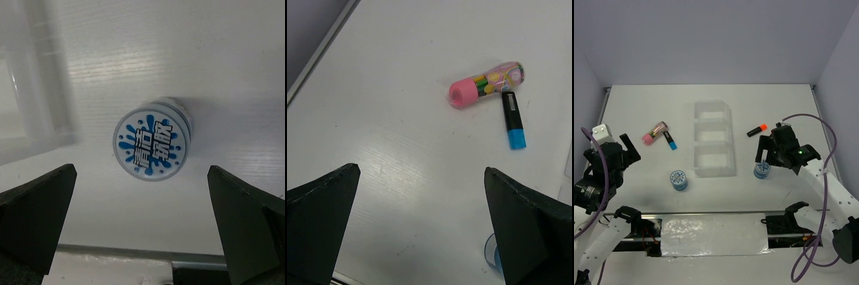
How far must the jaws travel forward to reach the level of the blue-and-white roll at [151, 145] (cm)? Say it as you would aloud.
four centimetres
